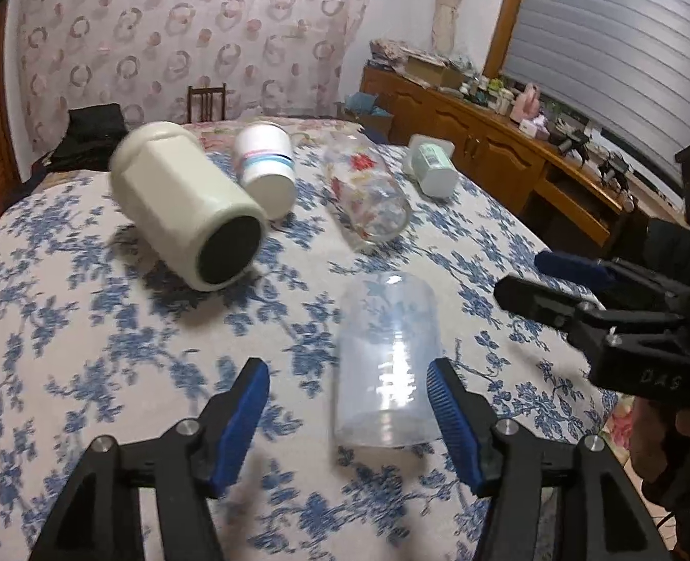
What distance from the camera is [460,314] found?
235 millimetres

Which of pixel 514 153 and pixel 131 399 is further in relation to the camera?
pixel 514 153

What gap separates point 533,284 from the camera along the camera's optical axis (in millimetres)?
131

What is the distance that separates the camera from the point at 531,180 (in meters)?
1.113

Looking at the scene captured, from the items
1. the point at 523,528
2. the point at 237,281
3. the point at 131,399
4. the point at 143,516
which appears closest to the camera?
the point at 523,528

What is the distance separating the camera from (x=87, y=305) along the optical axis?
17.2 centimetres

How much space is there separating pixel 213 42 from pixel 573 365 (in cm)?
212.8

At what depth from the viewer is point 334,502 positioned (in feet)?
0.414

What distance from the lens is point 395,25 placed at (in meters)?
1.712

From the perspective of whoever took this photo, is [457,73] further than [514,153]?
Yes

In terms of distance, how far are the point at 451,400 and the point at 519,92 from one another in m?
1.964

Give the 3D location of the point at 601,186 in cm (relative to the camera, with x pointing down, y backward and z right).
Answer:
(-39.0, -92.9, 104.8)

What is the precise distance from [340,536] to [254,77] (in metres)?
2.164

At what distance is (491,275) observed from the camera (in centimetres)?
28.0

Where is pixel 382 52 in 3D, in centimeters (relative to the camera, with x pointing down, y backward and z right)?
(-155.3, -173.0, 25.1)

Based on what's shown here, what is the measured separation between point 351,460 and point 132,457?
0.369 feet

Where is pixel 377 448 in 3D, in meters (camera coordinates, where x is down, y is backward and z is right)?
(0.090, -0.151, 0.017)

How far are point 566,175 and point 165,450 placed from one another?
58.43 inches

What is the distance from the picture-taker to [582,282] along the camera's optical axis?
0.173 m

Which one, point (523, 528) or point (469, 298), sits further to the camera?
point (469, 298)

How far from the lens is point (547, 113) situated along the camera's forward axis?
3.981ft

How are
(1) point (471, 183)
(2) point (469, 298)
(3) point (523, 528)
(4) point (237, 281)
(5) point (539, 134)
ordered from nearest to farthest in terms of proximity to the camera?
(3) point (523, 528), (4) point (237, 281), (2) point (469, 298), (1) point (471, 183), (5) point (539, 134)
